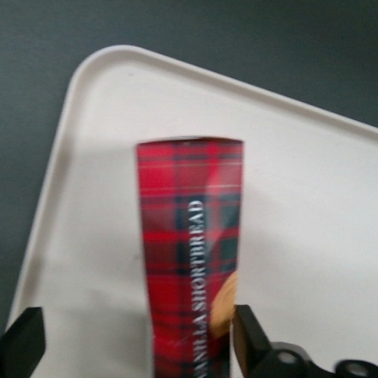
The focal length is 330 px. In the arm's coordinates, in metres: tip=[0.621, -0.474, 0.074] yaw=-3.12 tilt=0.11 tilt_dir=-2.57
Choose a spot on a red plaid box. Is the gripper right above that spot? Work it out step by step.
Red plaid box: pixel (191, 249)
Going straight down, the gripper lands at: (133, 268)
Gap right in the image ≈ 0.021 m
Gap up in the image ≈ 0.039 m
Image right, in the arm's axes = (cos(yaw), sin(yaw)) = (cos(-3.12), sin(-3.12)) = (-1.000, -0.022)
Image up, in the arm's axes = (-sin(yaw), cos(yaw)) = (0.022, -1.000)
Move = gap right · image right + gap up · image up = 0.021 · (-1.000, -0.022) + 0.039 · (0.022, -1.000) = (-0.020, -0.039) m
Target = tip + move = (0.621, -0.474) + (-0.020, -0.039) = (0.601, -0.513) m
Distance to move = √((-0.020)² + (-0.039)²) = 0.044 m
Lined up (within 0.02 m)? 0.044 ≥ 0.02, so no
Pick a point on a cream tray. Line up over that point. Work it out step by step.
Cream tray: pixel (313, 206)
Going straight down, the gripper lands at: (133, 268)
Gap right in the image ≈ 0.128 m
Gap up in the image ≈ 0.040 m
Image right, in the arm's axes = (cos(yaw), sin(yaw)) = (cos(-3.12), sin(-3.12)) = (-1.000, -0.022)
Image up, in the arm's axes = (-sin(yaw), cos(yaw)) = (0.022, -1.000)
Move = gap right · image right + gap up · image up = 0.128 · (-1.000, -0.022) + 0.040 · (0.022, -1.000) = (-0.127, -0.043) m
Target = tip + move = (0.621, -0.474) + (-0.127, -0.043) = (0.494, -0.517) m
Distance to move = √((-0.127)² + (-0.043)²) = 0.134 m
Already lined up (within 0.02 m)? 0.134 ≥ 0.02, so no
